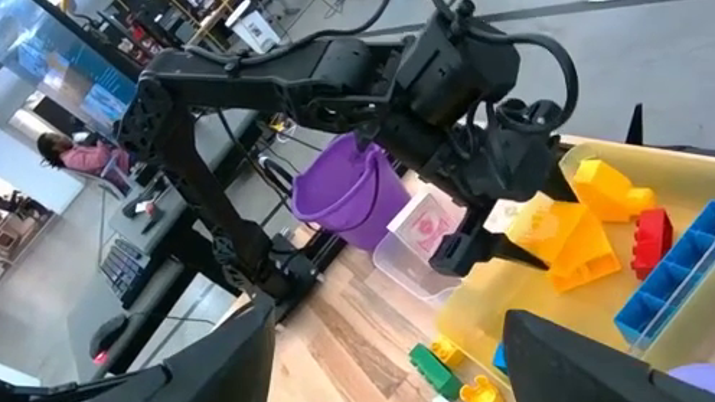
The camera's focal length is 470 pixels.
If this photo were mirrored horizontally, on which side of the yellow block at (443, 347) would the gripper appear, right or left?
right
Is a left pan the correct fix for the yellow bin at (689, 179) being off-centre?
no
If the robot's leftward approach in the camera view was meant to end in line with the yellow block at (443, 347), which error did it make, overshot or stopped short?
overshot
